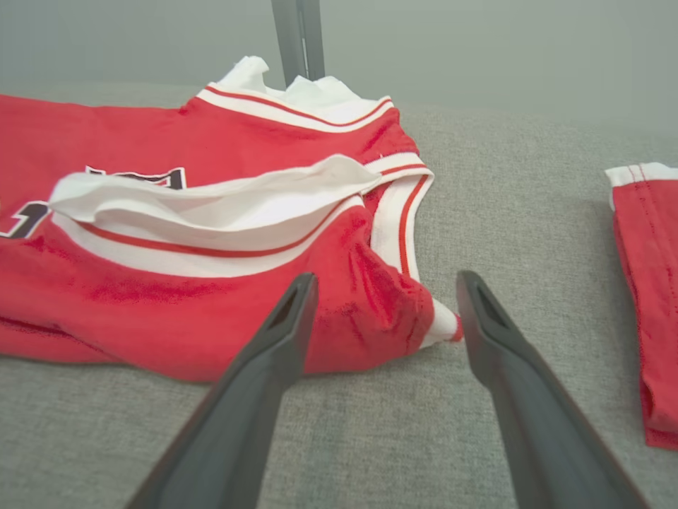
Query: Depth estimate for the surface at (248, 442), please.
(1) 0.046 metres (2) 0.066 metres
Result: (2)
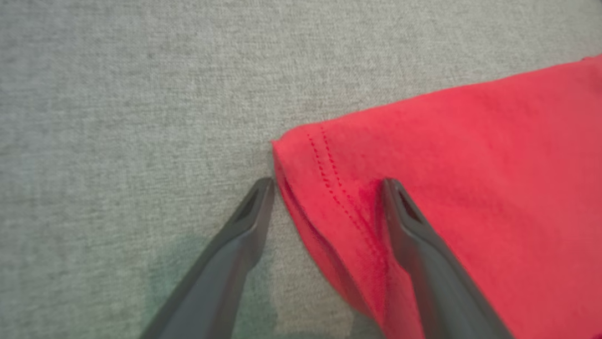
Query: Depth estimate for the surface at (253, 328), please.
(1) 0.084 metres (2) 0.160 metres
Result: (1)
